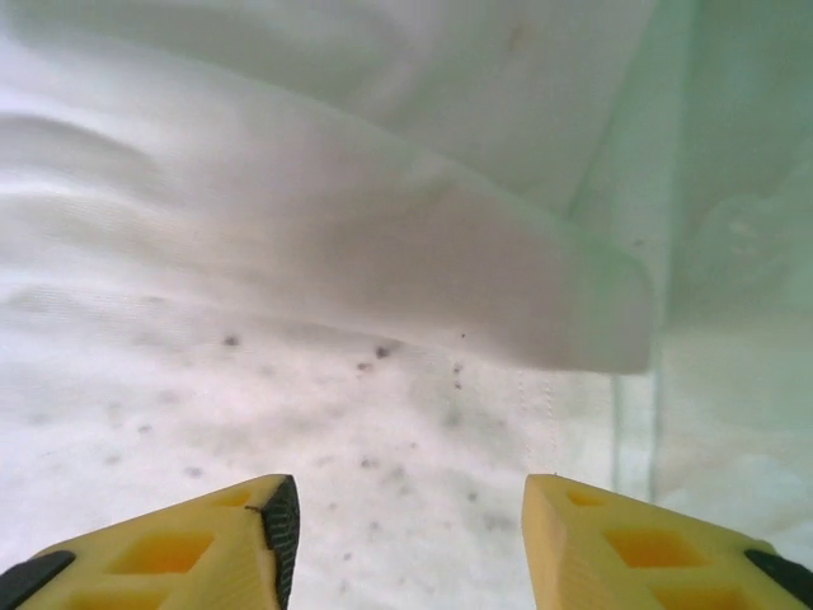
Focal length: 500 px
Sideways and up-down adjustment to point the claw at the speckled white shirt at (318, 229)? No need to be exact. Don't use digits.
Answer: left by eighteen millimetres; up by forty-three millimetres
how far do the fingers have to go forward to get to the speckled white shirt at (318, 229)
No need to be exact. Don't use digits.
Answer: thirty millimetres
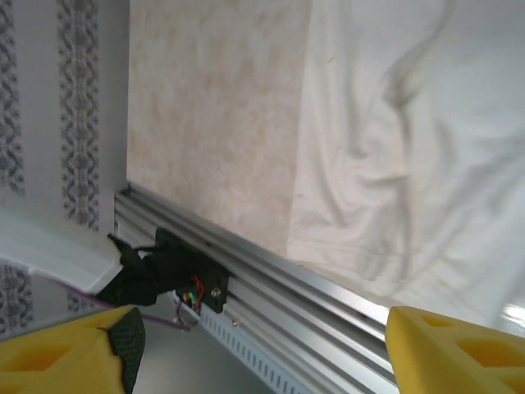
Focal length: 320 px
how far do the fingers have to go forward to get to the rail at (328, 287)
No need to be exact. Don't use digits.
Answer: one hundred eighty-nine millimetres
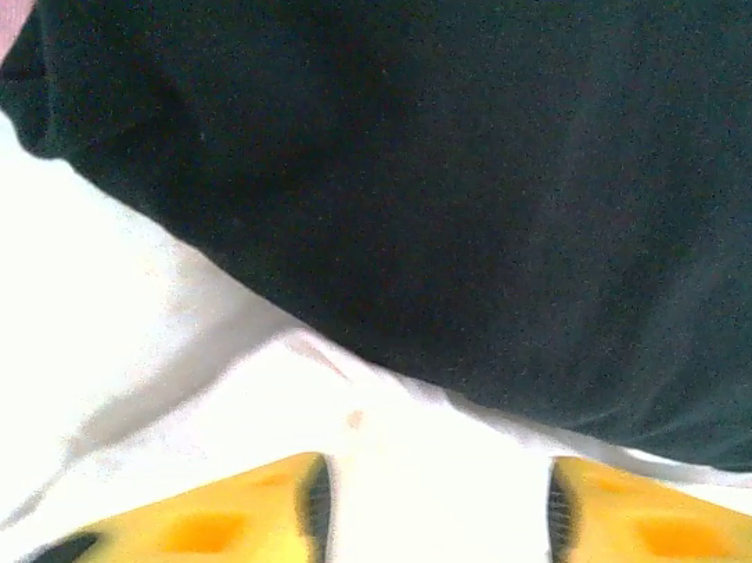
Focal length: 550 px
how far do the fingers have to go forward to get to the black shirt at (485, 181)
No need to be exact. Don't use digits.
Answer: forty-three millimetres
